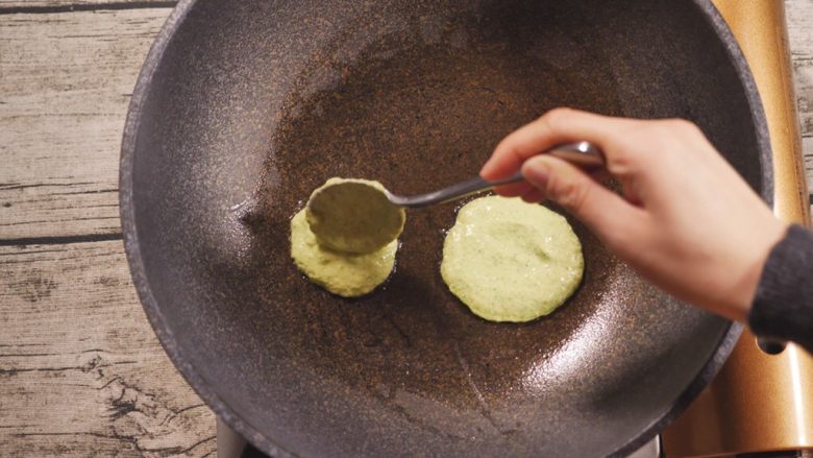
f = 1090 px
How far is the cooked green pancake at x=511, y=259 from where the picture was taken? Write numbers in words.
six hundred eight millimetres
camera to the spot at x=536, y=346 distance pls
Write numbers in words.
five hundred eighty-four millimetres
Depth to the spot at x=371, y=170, please. Write numbers in words.
six hundred fourteen millimetres
